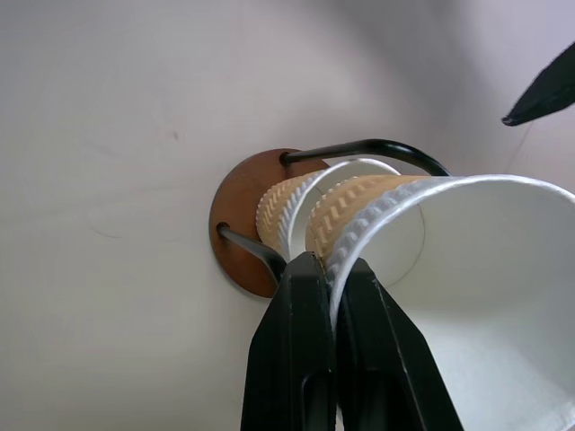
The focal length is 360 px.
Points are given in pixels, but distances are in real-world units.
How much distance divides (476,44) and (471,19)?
2.4 cm

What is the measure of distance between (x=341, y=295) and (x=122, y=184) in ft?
0.682

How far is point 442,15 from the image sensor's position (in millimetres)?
330

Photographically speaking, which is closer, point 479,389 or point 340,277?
point 340,277

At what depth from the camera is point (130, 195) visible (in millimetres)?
241

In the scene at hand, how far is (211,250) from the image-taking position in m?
0.268

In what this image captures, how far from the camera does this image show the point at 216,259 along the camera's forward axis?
27.0 centimetres

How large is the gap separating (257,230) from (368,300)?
0.633 feet

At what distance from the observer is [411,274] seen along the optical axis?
14.1cm

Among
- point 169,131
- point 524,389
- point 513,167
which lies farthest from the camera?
point 513,167

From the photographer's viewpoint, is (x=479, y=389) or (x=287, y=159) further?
(x=287, y=159)

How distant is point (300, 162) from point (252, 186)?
42 millimetres

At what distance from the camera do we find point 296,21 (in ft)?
0.903

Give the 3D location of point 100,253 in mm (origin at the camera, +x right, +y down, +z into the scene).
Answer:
(-123, 27, 237)

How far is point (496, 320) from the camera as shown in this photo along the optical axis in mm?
110

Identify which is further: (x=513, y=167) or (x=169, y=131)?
(x=513, y=167)

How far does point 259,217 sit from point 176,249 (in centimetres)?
6.5

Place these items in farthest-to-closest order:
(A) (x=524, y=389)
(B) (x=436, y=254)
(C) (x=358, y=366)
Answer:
(B) (x=436, y=254) → (A) (x=524, y=389) → (C) (x=358, y=366)

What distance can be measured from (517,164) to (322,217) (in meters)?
0.387

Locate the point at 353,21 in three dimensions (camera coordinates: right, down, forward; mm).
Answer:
(59, -161, 295)

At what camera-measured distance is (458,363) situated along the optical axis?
4.24 inches

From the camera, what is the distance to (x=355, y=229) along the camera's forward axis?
7.8cm

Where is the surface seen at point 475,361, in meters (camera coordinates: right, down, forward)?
(0.059, 0.045, 0.107)
